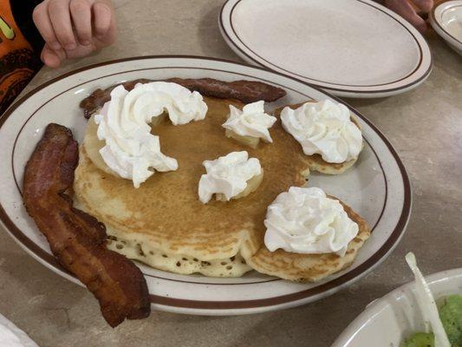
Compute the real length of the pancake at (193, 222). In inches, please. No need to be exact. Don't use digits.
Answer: eight inches
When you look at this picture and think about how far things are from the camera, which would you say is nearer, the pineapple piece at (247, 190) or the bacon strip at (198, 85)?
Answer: the pineapple piece
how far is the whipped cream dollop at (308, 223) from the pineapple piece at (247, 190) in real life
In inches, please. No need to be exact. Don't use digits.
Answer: two inches
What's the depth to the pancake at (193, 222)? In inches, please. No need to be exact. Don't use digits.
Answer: twenty inches
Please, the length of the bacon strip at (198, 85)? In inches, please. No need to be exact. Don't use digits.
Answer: seven inches
